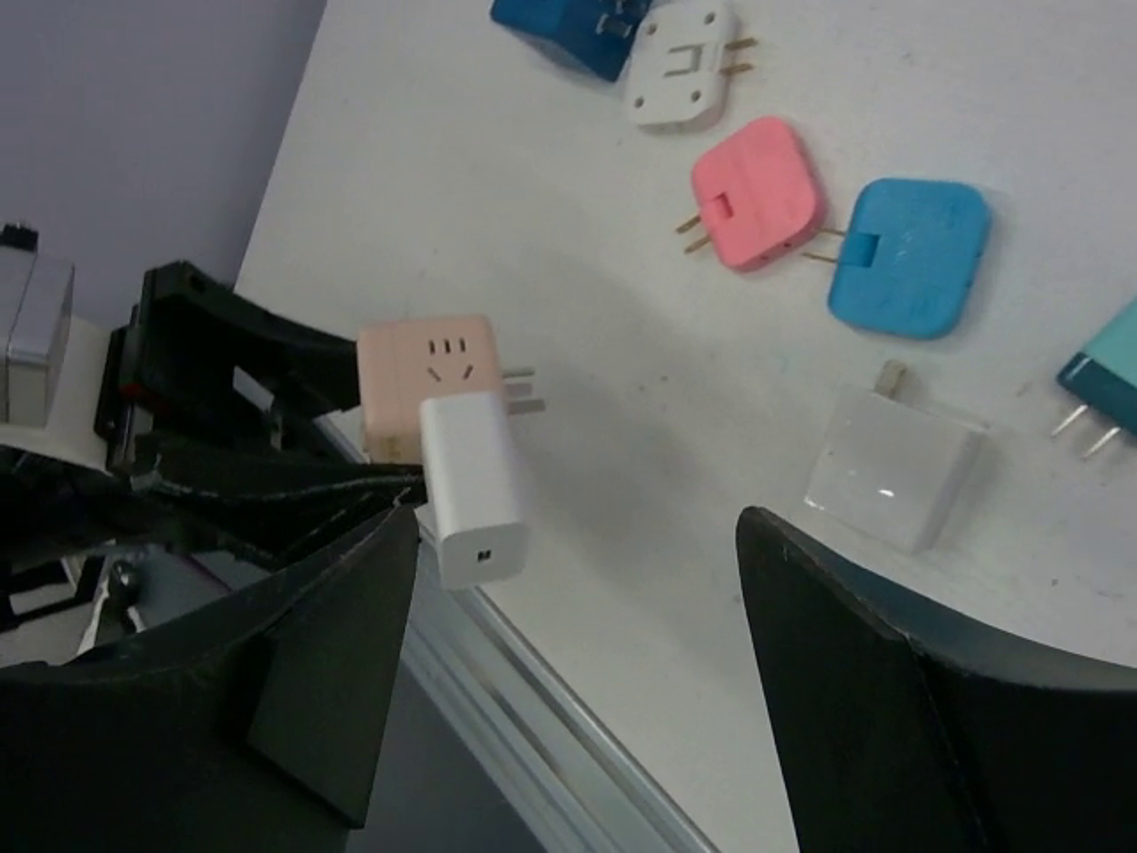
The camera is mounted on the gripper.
The width of the blue socket block at (914, 244) is 5.6 cm.
The vector from the separate white plug at (681, 66) to the blue socket block at (914, 244) has a length of 16.2 cm.
Weighing the separate white plug at (681, 66) against the blue socket block at (914, 244) for camera distance, the nearer is the blue socket block.
